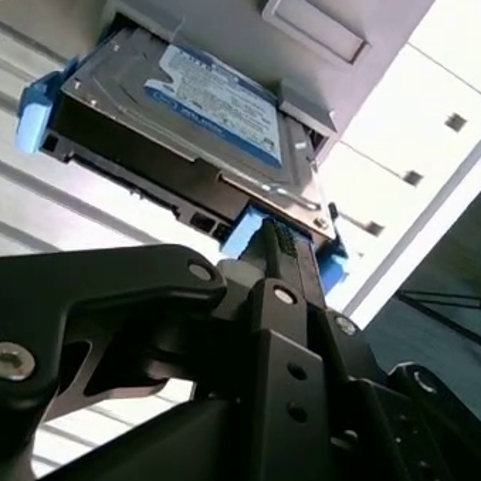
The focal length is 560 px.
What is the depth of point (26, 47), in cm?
30.4
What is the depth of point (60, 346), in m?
0.081
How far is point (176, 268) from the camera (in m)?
0.111
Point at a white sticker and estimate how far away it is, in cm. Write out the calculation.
Location: (206, 91)
Endpoints: (159, 64), (278, 133)
Size in pixels = √((278 - 159)² + (133 - 64)²) = 138 px
Actual size ≈ 5.7 cm
Distance = focal length × actual size / size in pixels = 560 × 5.7 / 138 = 23.1 cm
